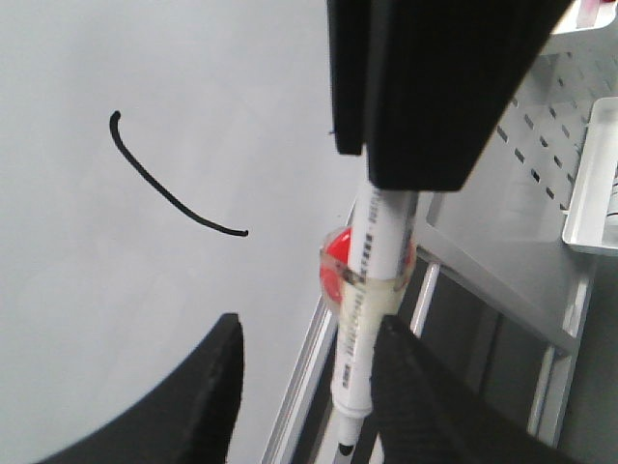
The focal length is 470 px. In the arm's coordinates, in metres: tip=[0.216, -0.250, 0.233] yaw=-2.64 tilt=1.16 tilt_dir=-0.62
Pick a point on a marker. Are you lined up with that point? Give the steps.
Marker: pixel (372, 291)
Going straight down, the gripper lands at: (351, 365)
Gap right in the picture: about 0.016 m
Gap up in the picture: about 0.012 m
Picture right, in the arm's axes = (cos(yaw), sin(yaw)) = (cos(-2.64), sin(-2.64)) = (-0.877, -0.481)
Picture up, in the arm's axes = (-sin(yaw), cos(yaw)) = (0.481, -0.877)
Move = gap right * picture right + gap up * picture up = 0.016 * (-0.877, -0.481) + 0.012 * (0.481, -0.877) = (-0.008, -0.018) m
New position = tip + move = (0.216, -0.250) + (-0.008, -0.018) = (0.208, -0.268) m
Length of the move = sqrt((-0.008)^2 + (-0.018)^2) = 0.01970 m
Lined up (within 0.02 m)? 0.01970 < 0.02, so yes
